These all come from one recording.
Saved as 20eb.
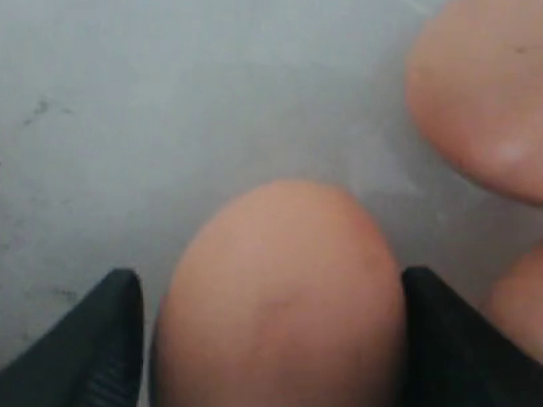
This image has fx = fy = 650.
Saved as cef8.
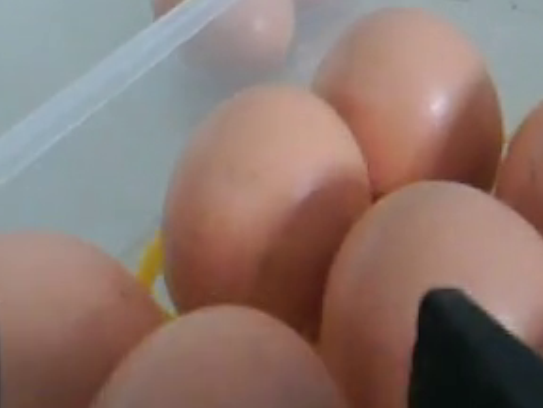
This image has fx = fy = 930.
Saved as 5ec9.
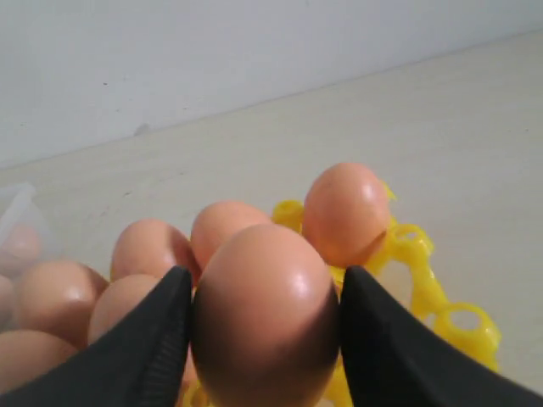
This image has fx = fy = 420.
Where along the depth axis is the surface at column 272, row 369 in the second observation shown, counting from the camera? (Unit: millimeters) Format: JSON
{"value_mm": 123}
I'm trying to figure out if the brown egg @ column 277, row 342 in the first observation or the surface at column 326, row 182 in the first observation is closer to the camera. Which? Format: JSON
{"value": "brown egg @ column 277, row 342 in the first observation"}
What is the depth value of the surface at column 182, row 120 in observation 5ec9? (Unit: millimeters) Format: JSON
{"value_mm": 475}
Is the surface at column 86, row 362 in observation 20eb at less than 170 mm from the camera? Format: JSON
{"value": true}
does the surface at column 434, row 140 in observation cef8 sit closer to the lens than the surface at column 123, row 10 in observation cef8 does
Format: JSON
{"value": true}
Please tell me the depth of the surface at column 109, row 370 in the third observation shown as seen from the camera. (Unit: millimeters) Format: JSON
{"value_mm": 69}
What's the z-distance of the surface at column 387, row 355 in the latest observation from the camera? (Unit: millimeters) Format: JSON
{"value_mm": 82}
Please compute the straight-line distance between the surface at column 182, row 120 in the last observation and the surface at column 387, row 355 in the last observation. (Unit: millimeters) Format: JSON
{"value_mm": 426}
